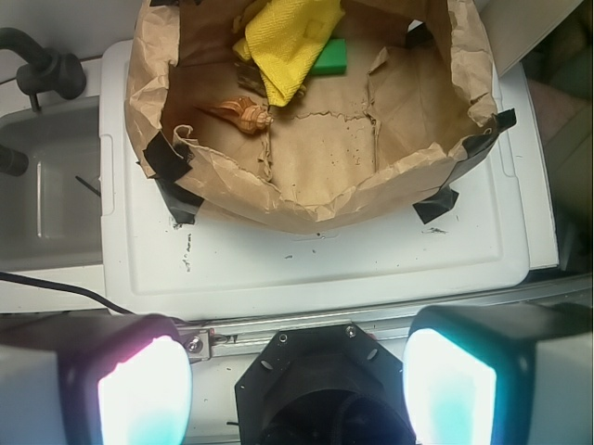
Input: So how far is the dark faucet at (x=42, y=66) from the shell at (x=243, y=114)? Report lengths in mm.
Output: 219 millimeters
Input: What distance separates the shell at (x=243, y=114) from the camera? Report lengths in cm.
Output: 27.5 centimeters
